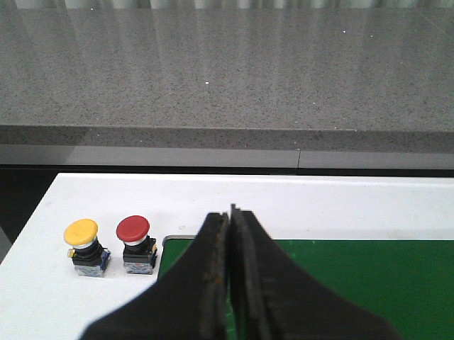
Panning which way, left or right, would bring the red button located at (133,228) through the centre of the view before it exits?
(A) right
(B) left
B
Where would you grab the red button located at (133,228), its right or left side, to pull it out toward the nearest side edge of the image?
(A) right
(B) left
B
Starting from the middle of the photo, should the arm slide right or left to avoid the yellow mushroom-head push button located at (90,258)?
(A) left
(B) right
B
